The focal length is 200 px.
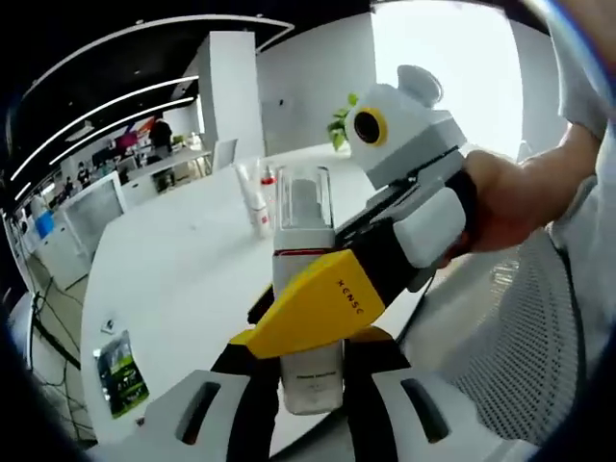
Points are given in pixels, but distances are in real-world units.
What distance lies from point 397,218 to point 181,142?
5866mm

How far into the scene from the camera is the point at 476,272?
9.68 inches

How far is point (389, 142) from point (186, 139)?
582.6cm

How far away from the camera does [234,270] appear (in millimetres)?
381

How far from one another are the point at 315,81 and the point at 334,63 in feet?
1.43

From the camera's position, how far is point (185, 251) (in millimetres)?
440

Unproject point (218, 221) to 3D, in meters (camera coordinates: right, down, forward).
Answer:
(-0.277, -0.026, 0.560)

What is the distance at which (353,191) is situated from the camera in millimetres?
682

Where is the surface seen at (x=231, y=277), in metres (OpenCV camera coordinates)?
(-0.154, 0.090, 0.364)

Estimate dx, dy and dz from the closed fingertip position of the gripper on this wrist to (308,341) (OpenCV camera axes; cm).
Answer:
(0.2, -1.5, -6.6)

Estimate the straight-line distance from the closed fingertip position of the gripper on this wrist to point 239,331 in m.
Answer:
0.20

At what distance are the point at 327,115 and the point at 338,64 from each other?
0.82m

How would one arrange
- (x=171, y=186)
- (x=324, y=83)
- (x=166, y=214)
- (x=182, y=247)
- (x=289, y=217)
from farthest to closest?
(x=171, y=186)
(x=324, y=83)
(x=166, y=214)
(x=182, y=247)
(x=289, y=217)

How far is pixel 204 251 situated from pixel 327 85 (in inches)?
115.05

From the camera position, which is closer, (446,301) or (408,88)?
(408,88)

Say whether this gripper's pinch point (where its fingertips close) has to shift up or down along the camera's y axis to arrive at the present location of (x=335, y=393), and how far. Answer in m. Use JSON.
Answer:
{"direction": "down", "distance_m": 0.025}

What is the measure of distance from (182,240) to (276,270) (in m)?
0.54

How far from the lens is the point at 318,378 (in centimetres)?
7.2

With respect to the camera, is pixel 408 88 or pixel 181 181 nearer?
pixel 408 88

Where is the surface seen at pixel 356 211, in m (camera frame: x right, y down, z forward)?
(0.125, -0.054, 0.556)

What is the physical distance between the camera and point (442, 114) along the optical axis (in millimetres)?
91

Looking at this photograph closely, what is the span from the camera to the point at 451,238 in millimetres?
64

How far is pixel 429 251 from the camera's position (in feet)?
0.20

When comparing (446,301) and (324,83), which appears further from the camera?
(324,83)

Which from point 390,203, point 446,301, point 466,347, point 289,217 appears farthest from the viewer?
point 446,301

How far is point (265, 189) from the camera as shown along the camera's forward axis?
0.45m

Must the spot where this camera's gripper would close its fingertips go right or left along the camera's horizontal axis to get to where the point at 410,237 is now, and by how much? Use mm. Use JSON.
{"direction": "right", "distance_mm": 36}
